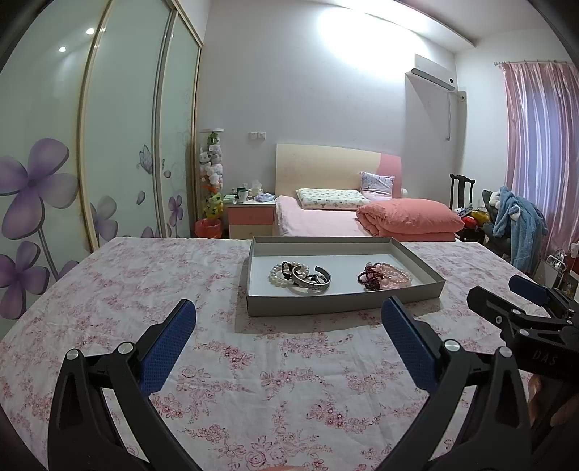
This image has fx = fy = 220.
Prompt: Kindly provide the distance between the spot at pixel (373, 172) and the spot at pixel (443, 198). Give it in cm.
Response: approximately 131.1 centimeters

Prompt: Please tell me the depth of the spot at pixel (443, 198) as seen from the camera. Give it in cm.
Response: approximately 262.6 centimeters

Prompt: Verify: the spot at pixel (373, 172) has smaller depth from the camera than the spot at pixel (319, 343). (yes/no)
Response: no

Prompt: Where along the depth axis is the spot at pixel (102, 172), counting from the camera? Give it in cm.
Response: approximately 77.5 centimeters

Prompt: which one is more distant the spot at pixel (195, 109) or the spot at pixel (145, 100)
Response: the spot at pixel (195, 109)

